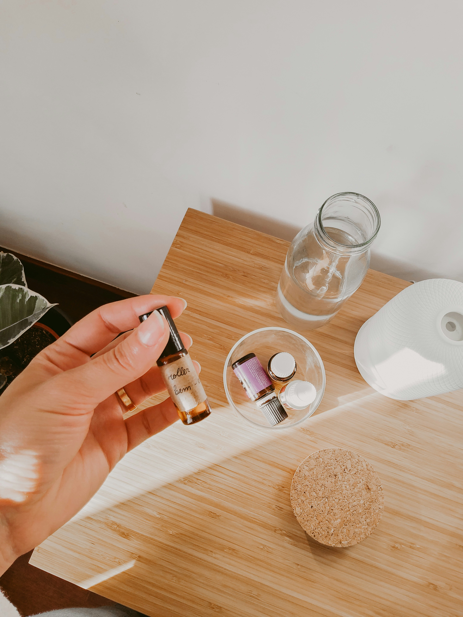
[request] Is it the clear glass bowl or the black bottle cap near [174, 333] that's farther from the camera?
[reply] The clear glass bowl is farther.
[request] How far into the scene is the essential oil bottle with purple label near [259, 387], counting from the camera?
[reply] Maybe 0.372 m.
[request] what depth is the amber glass roller bottle near [181, 376] at
[reply] 0.304 m, roughly.
[request] What's the length of the vector from the amber glass roller bottle near [181, 376] to the clear glass bowl near [264, 353]?
[reply] Best guess: 0.109 m.
[request] The cork coaster is how far from the camera?
[reply] It's about 0.359 m away.
[request] In the actual world, the essential oil bottle with purple label near [259, 387] is how far from the cork coaster near [336, 497]?
[reply] I get 0.114 m.
[request] How far away from the viewer does the glass water bottle near [327, 260] sit?
[reply] I'd say 0.370 m.
[request] How far is the black bottle cap near [174, 333] located from the glass water bottle near [327, 260]?
[reply] About 0.153 m.
